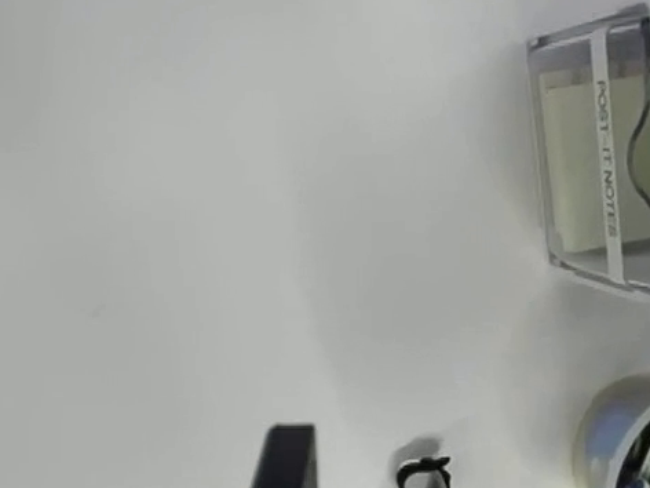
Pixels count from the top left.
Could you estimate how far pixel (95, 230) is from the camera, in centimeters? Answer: 47.6 centimeters
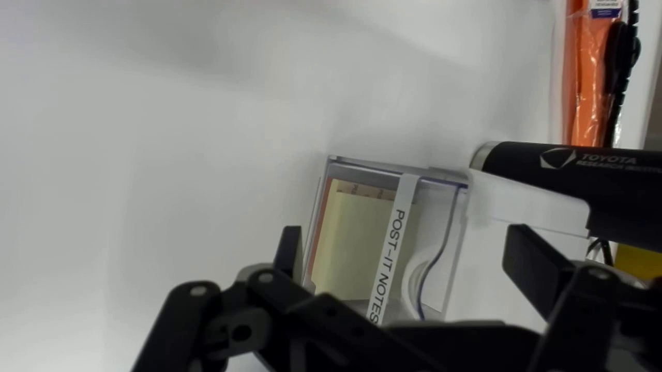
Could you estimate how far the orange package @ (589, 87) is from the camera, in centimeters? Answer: 43.8 centimeters
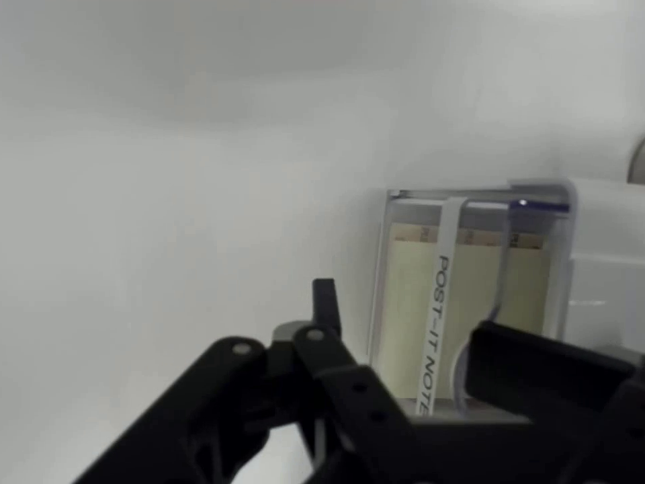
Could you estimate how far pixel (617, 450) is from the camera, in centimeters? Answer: 7.9 centimeters
